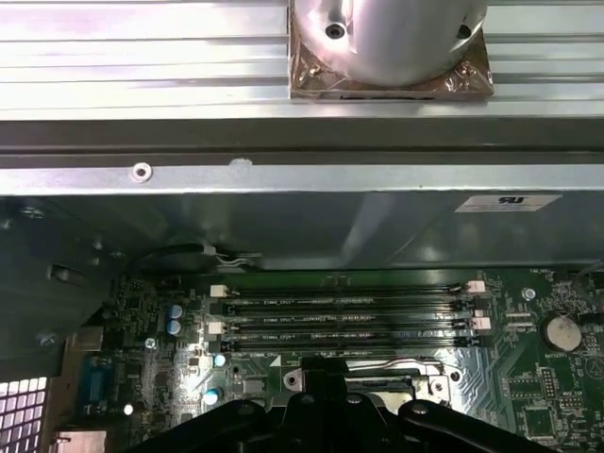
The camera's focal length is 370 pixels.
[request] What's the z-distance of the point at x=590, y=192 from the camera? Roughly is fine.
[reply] Roughly 0.09 meters
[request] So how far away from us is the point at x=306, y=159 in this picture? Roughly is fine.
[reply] Roughly 0.09 meters
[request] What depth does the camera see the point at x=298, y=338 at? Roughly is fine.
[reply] Roughly 0.22 meters
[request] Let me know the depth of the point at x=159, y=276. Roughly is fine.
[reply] Roughly 0.23 meters
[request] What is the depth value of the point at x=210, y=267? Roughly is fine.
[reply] Roughly 0.23 meters
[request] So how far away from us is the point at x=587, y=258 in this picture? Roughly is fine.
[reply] Roughly 0.22 meters
